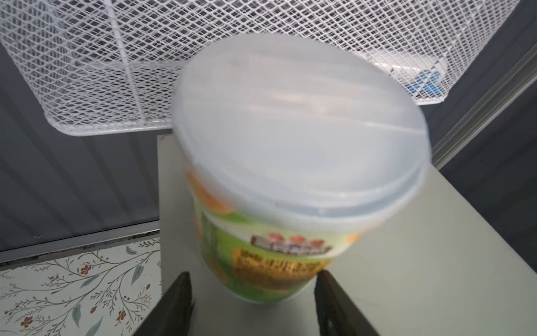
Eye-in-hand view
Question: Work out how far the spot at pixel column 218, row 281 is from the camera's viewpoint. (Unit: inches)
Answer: 4.4 inches

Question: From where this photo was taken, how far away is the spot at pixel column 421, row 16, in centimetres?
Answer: 17.2 centimetres

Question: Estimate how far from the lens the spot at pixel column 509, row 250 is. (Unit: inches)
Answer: 6.1 inches

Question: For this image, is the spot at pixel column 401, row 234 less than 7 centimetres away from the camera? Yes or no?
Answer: no

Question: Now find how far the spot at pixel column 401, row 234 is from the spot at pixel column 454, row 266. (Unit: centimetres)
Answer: 3.1 centimetres

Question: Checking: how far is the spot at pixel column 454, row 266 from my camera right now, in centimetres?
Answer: 14.2 centimetres

